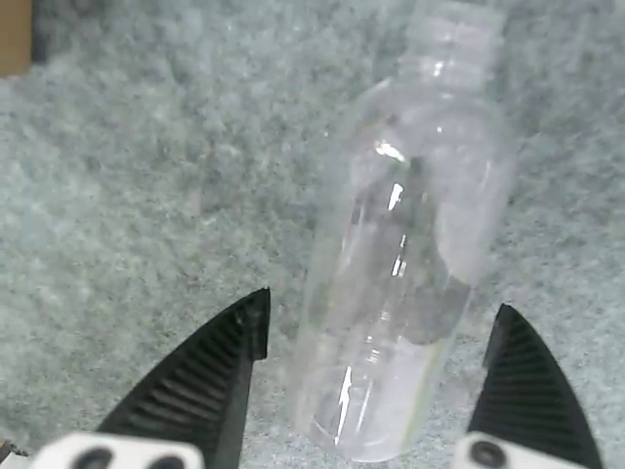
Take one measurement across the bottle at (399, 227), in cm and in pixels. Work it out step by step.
Real span ≈ 5.4 cm
Edge pixels: (322, 201), (485, 256)
Span in the image = √((485 − 322)² + (256 − 201)²) = 172 px
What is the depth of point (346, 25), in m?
0.111
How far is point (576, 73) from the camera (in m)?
0.114
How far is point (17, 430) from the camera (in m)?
0.181
